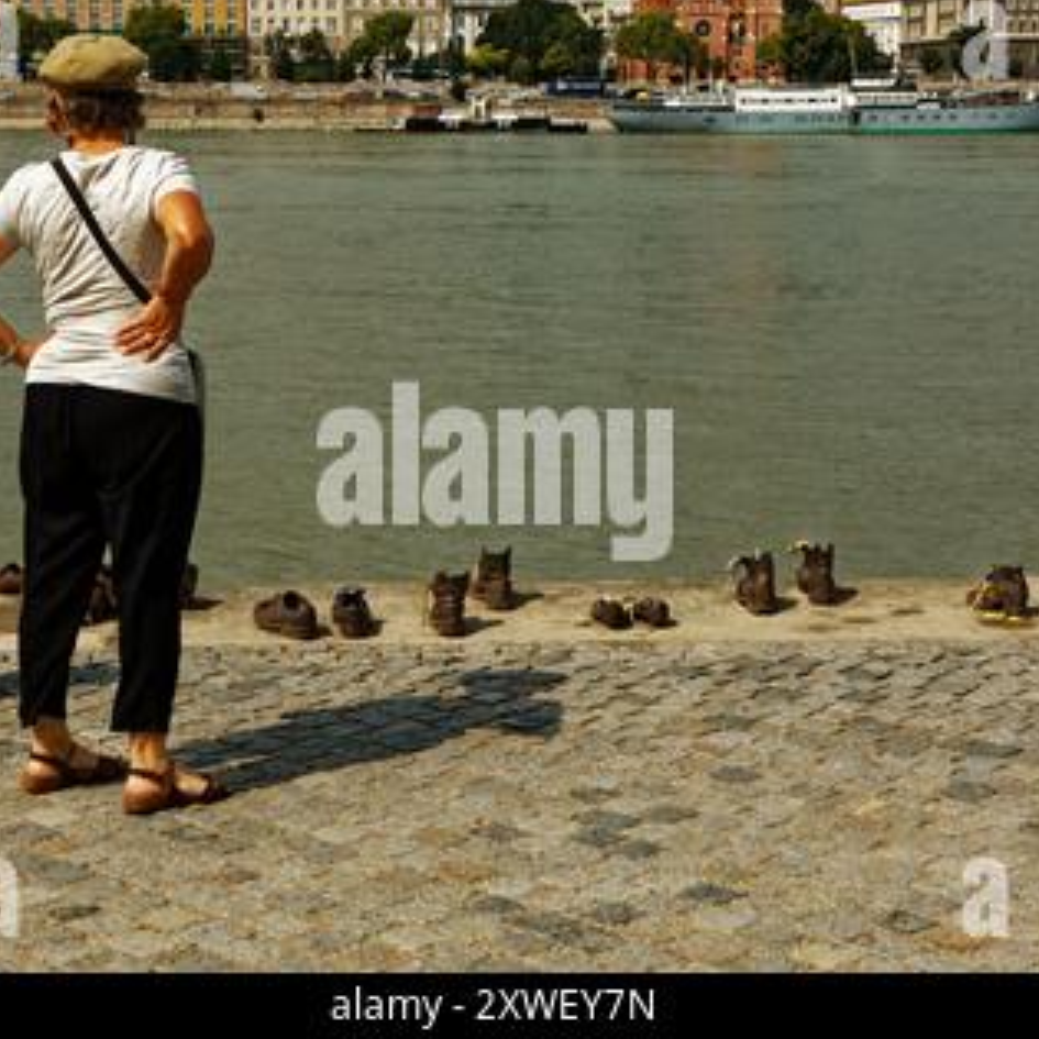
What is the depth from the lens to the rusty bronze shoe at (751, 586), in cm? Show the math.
Edge pixels: (756, 550), (756, 615)
True size across the view ~ 21.5 cm
Size in the image = 615 - 550 = 65 px
Focal length ~ 2120 px
Depth = focal length * true size / size in the image = 2120 * 21.5 / 65 = 701.2 cm
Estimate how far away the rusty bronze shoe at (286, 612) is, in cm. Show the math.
Edge pixels: (252, 615), (317, 615)
True size across the view ~ 20.6 cm
Size in the image = 317 - 252 = 65 px
Depth = focal length * true size / size in the image = 2120 * 20.6 / 65 = 671.9 cm
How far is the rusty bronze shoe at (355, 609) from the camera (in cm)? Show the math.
Edge pixels: (354, 586), (354, 639)
True size across the view ~ 16.7 cm
Size in the image = 639 - 586 = 53 px
Depth = focal length * true size / size in the image = 2120 * 16.7 / 53 = 668.0 cm
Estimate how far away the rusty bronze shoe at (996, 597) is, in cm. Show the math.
Edge pixels: (965, 595), (1030, 595)
True size across the view ~ 20.9 cm
Size in the image = 1030 - 965 = 65 px
Depth = focal length * true size / size in the image = 2120 * 20.9 / 65 = 681.7 cm
